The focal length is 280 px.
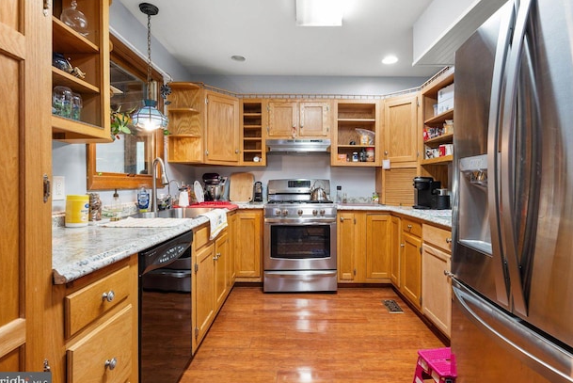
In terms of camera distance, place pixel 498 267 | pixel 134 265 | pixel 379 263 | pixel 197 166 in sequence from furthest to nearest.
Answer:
pixel 197 166 > pixel 379 263 > pixel 134 265 > pixel 498 267

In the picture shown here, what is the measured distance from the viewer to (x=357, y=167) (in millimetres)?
3533

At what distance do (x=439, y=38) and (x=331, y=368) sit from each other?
2.28m

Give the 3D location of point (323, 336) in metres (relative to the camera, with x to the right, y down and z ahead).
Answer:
(0.27, 1.05, 2.00)

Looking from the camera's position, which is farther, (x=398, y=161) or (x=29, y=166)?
(x=398, y=161)

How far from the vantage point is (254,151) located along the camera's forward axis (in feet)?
10.9

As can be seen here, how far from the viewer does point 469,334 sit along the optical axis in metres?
0.95

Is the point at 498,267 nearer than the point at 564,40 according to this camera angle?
No

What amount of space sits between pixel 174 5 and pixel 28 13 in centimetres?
183

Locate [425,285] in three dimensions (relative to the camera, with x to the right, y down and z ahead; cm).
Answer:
(107, 72, 212)

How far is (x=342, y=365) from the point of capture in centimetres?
169

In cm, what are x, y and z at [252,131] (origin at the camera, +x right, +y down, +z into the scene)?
(-43, -76, 350)

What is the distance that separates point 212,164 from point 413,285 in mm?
2358

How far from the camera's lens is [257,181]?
11.7 feet

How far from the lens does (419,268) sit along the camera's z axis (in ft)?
7.43

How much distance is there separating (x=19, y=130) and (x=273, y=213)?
231cm

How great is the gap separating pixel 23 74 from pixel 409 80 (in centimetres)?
379

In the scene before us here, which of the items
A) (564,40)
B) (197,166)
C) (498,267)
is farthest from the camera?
(197,166)

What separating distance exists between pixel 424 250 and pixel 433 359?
0.89 m

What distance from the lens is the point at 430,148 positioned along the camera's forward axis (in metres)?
2.81

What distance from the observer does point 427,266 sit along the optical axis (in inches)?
82.1

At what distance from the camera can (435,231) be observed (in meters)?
1.97

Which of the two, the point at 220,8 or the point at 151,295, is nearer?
the point at 151,295
